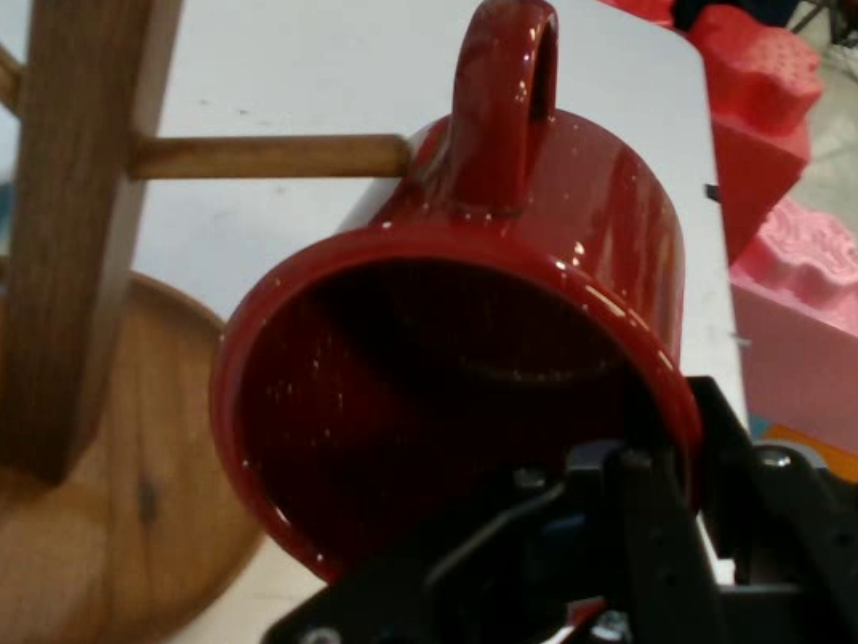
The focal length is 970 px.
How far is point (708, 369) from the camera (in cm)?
46.5
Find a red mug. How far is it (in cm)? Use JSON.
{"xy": [484, 326], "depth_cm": 22.9}
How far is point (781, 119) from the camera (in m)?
0.856
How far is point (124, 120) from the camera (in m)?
0.206
